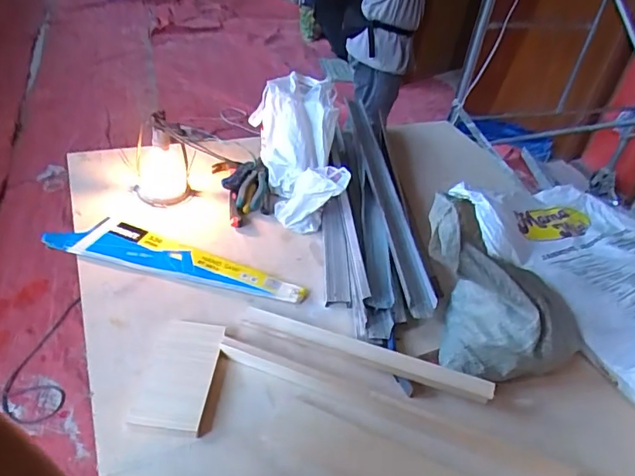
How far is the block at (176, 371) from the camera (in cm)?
86.4
